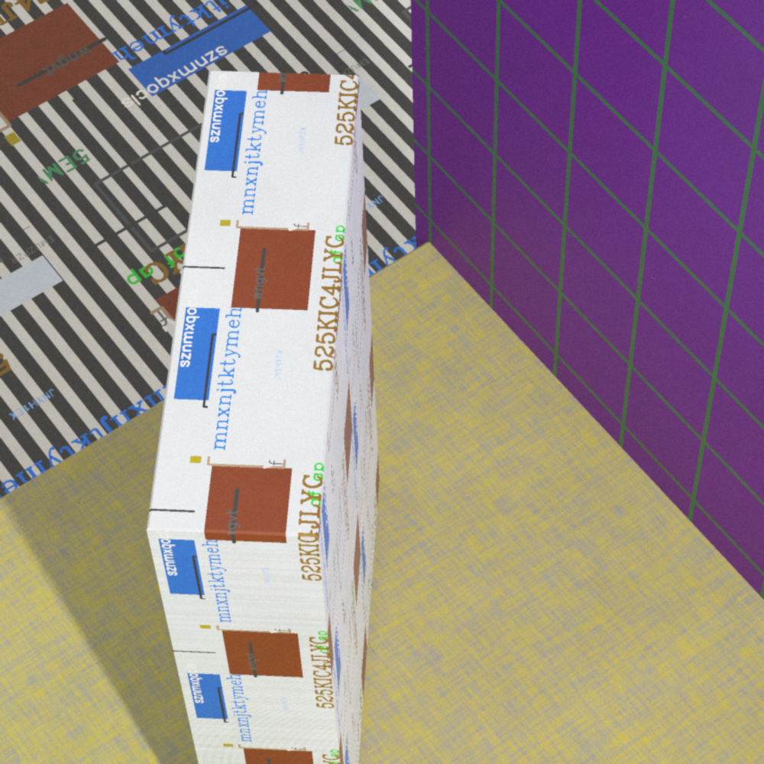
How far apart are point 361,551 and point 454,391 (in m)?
0.165

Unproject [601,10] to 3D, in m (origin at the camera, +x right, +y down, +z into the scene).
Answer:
(0.086, -0.145, 0.896)

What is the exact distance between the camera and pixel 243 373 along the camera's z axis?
2.566 feet

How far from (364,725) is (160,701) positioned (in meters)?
0.094

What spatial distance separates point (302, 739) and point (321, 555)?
0.460 ft

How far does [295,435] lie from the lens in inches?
30.23

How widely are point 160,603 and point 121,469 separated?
77mm

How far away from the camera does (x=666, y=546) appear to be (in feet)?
3.529

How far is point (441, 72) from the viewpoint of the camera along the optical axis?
105.5 centimetres

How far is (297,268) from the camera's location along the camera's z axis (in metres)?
0.806

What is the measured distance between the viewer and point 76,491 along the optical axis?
3.611 feet

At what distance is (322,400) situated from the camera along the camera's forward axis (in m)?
0.775

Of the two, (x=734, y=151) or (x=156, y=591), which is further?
(x=156, y=591)

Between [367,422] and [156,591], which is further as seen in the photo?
[156,591]

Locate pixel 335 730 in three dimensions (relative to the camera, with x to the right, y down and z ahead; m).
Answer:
(-0.018, 0.133, 0.871)

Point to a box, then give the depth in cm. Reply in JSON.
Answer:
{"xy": [271, 428], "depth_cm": 77.0}

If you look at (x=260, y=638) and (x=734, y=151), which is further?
(x=734, y=151)

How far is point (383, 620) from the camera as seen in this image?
105.8cm
